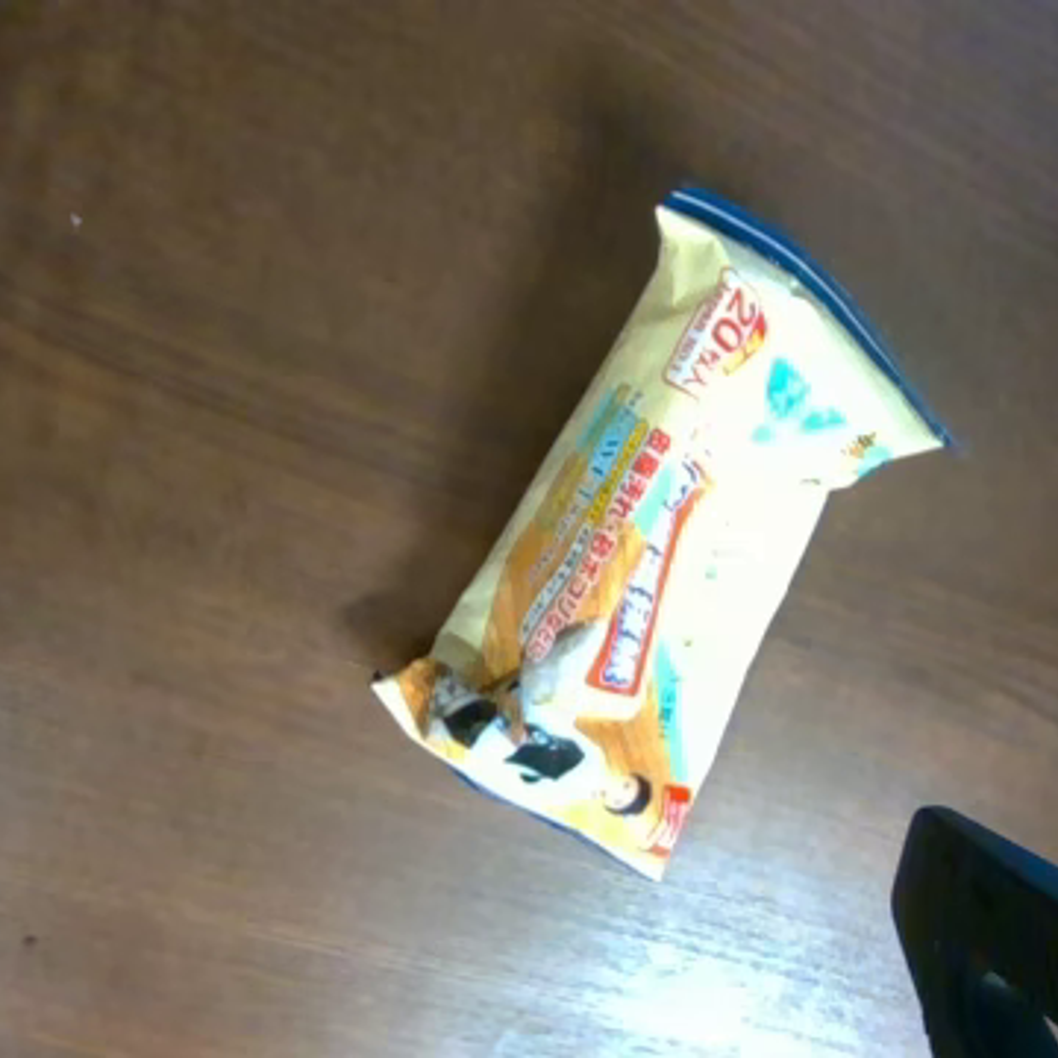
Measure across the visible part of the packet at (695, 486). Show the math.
Real size ≈ 19.8 cm
Edges: (496, 794), (830, 279)
Size in the image = √((830 − 496)² + (794 − 279)²) = 614 px
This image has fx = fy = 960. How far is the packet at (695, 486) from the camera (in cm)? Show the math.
Depth = focal length × real size ÷ size in the image = 960 × 19.8 ÷ 614 = 31.0 cm
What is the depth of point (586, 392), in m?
0.323
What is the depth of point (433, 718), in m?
0.317
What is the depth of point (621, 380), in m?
0.305
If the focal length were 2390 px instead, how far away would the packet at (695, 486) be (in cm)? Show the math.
Depth = focal length × real size ÷ size in the image = 2390 × 19.8 ÷ 614 = 77.1 cm
